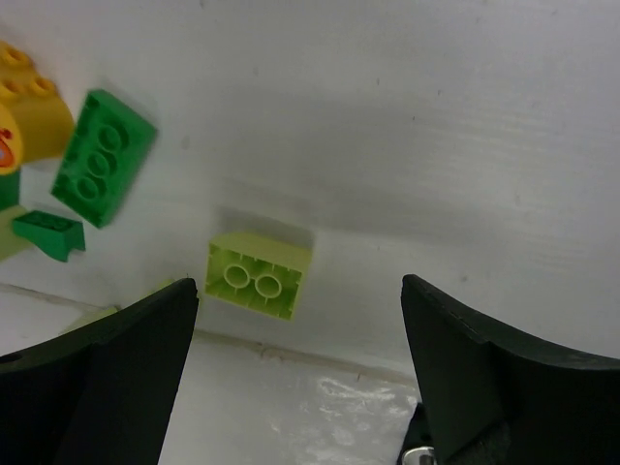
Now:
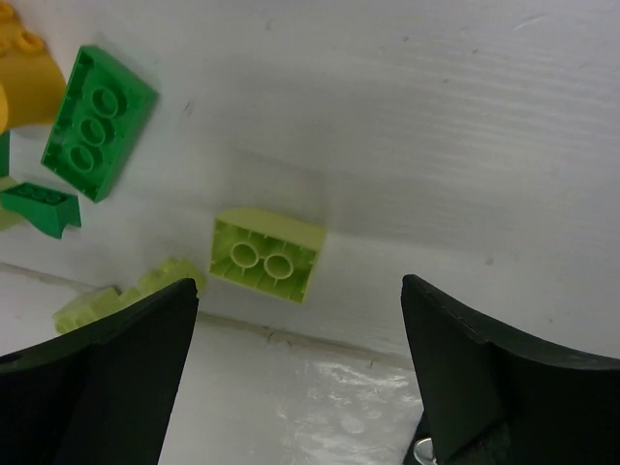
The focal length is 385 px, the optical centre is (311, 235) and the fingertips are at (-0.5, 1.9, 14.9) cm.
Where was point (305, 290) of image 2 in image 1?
[293, 308]
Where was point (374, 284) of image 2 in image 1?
[359, 301]
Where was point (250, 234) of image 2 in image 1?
[241, 257]
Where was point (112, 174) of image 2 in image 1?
[115, 203]
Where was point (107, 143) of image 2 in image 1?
[110, 175]
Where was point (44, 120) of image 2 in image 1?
[53, 155]
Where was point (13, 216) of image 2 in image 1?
[22, 242]
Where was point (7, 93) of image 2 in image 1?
[21, 132]
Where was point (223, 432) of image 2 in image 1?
[219, 446]
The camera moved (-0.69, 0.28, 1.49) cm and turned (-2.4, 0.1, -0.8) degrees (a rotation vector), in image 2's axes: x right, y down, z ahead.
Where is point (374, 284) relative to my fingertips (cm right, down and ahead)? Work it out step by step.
Same point in image 1: (359, 301)
Lens distortion: small
Corrected for the turn = (359, 301) rotated by (2.4, -0.1, 0.8) degrees = (357, 285)
Parallax in x = 357 − 374 = -17 px
Pixels from centre = 357 − 311 = 46 px
Depth = (focal length × move right − pixels from centre × move ahead) / parallax = (385 × (-0.69) − 46 × 1.49) / (-17) = (-265.65 − 68.54) / (-17) = -334.19 / (-17) = 19.7 cm
Right of the camera = (x − centre x) × depth / focal length = (374 − 311) × 19.7 / 385 = 3.2 cm
Down from the camera = (y − centre y) × depth / focal length = (284 − 235) × 19.7 / 385 = 2.5 cm
From the fingertips = (right, down, depth) − fingertips = (3.2, 2.5, 19.7) − (-0.5, 1.9, 14.9) = (3.7, 0.6, 4.8) cm
Is that point where the fingertips would close? no
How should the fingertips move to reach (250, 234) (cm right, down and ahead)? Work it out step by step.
Same point in image 1: (241, 257)
Lens distortion: small
Corrected for the turn = (241, 257) rotated by (2.4, -0.1, 0.8) degrees = (240, 240)
Parallax in x = 240 − 250 = -10 px
Pixels from centre = 240 − 311 = -71 px
Depth = (focal length × move right − pixels from centre × move ahead) / parallax = (385 × (-0.69) − (-71) × 1.49) / (-10) = (-265.65 − (-105.79)) / (-10) = -159.86 / (-10) = 16.0 cm
Right of the camera = (x − centre x) × depth / focal length = (250 − 311) × 16.0 / 385 = -2.5 cm
Down from the camera = (y − centre y) × depth / focal length = (234 − 235) × 16.0 / 385 = 0.0 cm
From the fingertips = (right, down, depth) − fingertips = (-2.5, 0.0, 16.0) − (-0.5, 1.9, 14.9) = (-2.0, -1.9, 1.1) cm
Is that point where the fingertips would close? no
